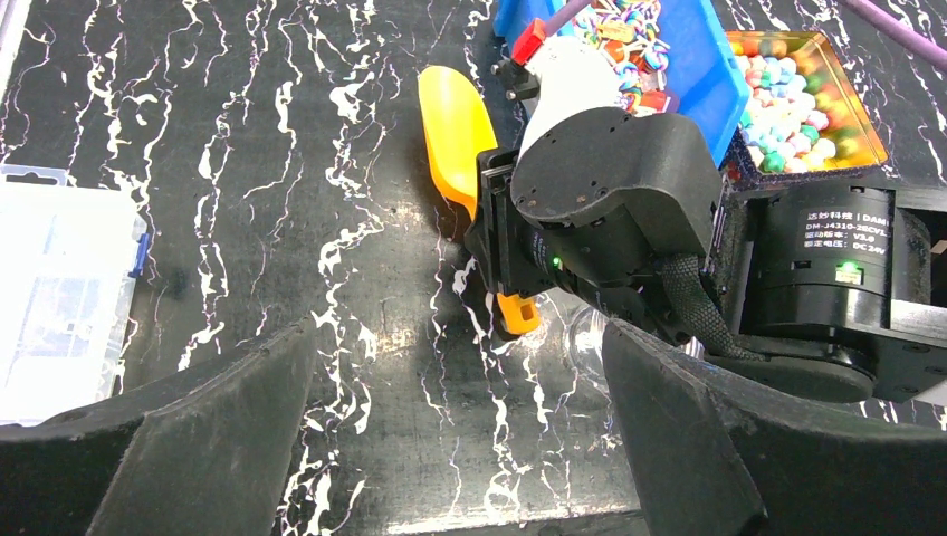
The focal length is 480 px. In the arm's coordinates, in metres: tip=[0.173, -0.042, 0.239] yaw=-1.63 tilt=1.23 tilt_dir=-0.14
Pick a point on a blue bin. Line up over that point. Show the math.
Blue bin: at (708, 86)
Going straight down, the gripper lands at: (393, 397)
Error right in the picture ≈ 0.246 m
Error up in the picture ≈ 0.254 m
Picture right, in the arm's axes = (cos(yaw), sin(yaw)) = (cos(-1.63), sin(-1.63)) = (-0.059, -0.998)
Picture up, in the arm's axes = (-sin(yaw), cos(yaw)) = (0.998, -0.059)
Move = error right * picture right + error up * picture up = 0.246 * (-0.059, -0.998) + 0.254 * (0.998, -0.059) = (0.239, -0.260) m
Target = tip + move = (0.173, -0.042) + (0.239, -0.260) = (0.412, -0.302) m
Distance to move = sqrt(0.239^2 + (-0.260)^2) = 0.353 m
Lined up already (within 0.02 m)? 0.353 >= 0.02, so no
